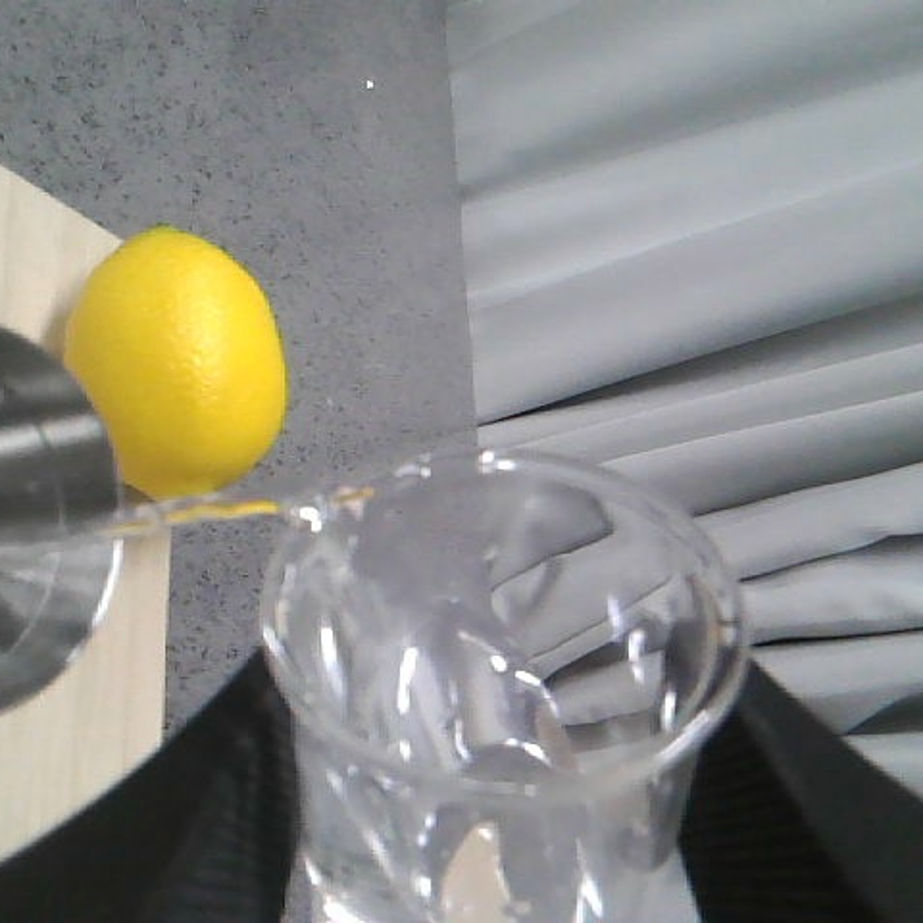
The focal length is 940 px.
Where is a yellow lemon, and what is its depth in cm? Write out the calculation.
Pixel: (177, 368)
Edges: (124, 245), (240, 477)
Size in pixels = sqrt((240 - 124)**2 + (477 - 245)**2) = 259 px
Real size ~ 7.9 cm
Depth = focal length * real size / size in pixels = 940 * 7.9 / 259 = 28.7 cm
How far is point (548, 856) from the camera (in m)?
0.098
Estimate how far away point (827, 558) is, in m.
0.547
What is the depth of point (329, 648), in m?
0.114
